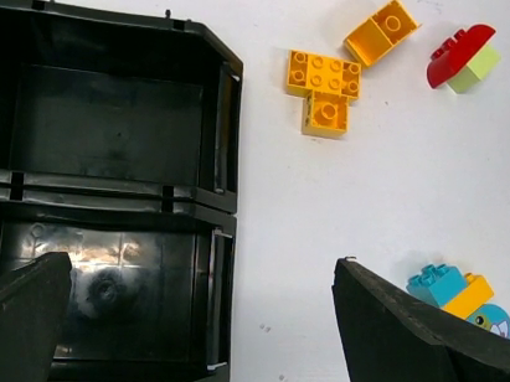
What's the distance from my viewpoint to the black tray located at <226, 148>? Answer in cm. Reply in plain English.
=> That's 35.8 cm.
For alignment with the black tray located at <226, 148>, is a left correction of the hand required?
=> No.
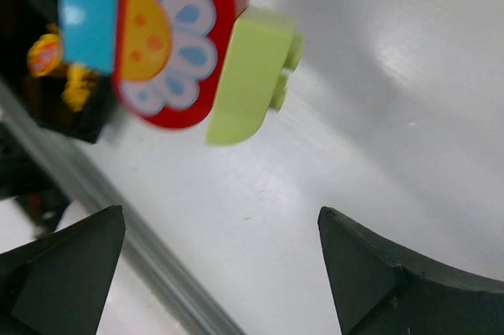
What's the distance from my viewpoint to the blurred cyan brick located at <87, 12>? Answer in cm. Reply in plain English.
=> That's 11.3 cm.
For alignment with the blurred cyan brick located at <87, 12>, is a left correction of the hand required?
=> Yes.
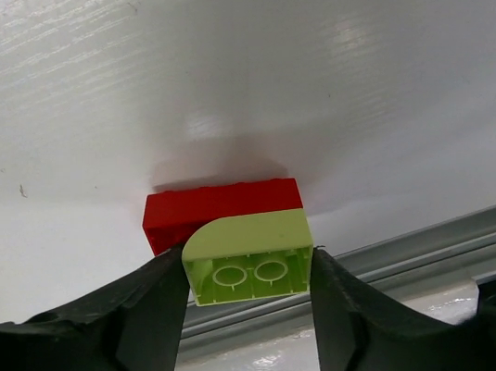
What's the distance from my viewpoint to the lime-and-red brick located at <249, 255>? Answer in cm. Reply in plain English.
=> That's 13.7 cm.
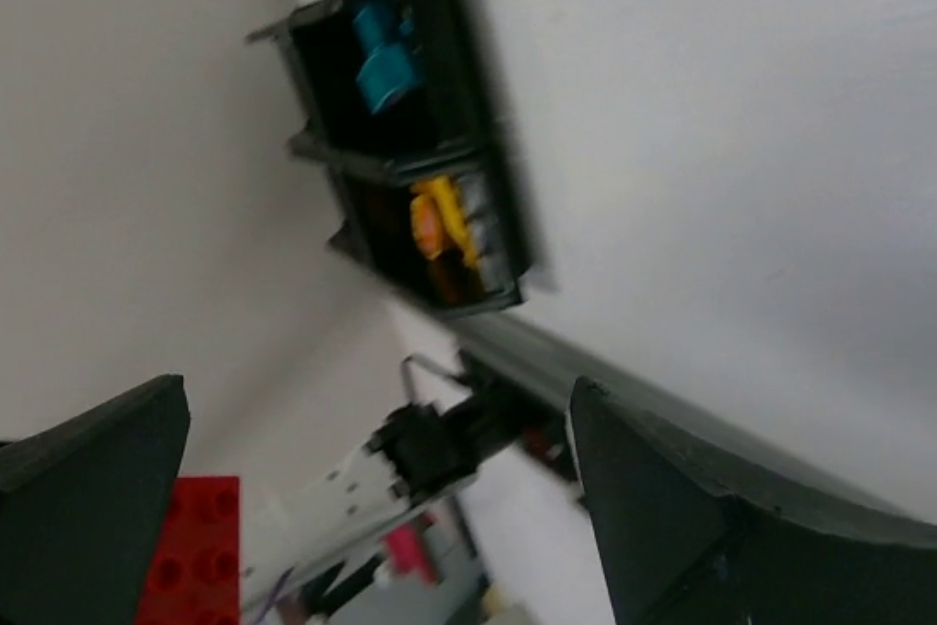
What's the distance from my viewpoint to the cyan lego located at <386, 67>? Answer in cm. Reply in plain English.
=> That's 50.6 cm.
